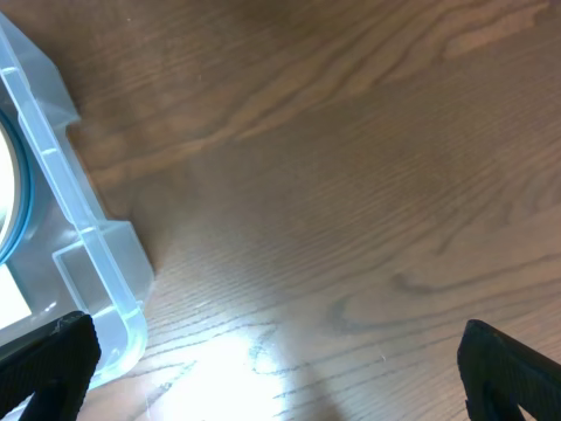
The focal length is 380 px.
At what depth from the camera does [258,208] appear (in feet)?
1.179

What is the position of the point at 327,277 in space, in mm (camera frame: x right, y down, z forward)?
(46, 65, 369)

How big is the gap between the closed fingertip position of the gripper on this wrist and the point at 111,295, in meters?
0.162

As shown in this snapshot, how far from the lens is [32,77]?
23.6 centimetres

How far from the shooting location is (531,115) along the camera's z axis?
379 millimetres

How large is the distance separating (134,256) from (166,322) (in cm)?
7.8

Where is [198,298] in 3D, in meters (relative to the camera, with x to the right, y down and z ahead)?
(-0.078, 0.084, 0.359)

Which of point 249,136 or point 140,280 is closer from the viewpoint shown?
point 140,280

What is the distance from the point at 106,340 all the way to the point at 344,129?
11.75 inches

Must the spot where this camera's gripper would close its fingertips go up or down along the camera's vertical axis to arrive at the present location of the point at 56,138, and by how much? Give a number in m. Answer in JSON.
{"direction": "up", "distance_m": 0.078}

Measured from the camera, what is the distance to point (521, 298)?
39.0cm

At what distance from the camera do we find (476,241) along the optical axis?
0.381 m

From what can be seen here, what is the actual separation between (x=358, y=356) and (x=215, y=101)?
0.927ft

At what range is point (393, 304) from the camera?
0.377 metres

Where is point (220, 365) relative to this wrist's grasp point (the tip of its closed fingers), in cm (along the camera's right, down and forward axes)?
(-5.6, 11.5, 27.0)

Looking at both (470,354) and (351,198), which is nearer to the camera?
(470,354)

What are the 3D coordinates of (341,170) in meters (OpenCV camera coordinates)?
(0.059, -0.039, 0.365)

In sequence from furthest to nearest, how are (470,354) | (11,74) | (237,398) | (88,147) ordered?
(237,398) → (88,147) → (11,74) → (470,354)

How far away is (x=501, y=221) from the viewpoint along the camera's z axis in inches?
15.07

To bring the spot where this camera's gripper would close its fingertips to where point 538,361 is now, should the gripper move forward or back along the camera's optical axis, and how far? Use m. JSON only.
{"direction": "back", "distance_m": 0.024}

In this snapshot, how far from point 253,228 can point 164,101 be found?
0.471ft

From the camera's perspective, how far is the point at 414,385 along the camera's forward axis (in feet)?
1.261

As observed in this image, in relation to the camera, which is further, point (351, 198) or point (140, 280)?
point (351, 198)

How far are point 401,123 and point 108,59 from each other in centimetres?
28.0

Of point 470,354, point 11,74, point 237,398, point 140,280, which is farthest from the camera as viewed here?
point 237,398

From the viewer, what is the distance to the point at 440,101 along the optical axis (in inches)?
14.56

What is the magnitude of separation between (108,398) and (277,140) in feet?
0.962
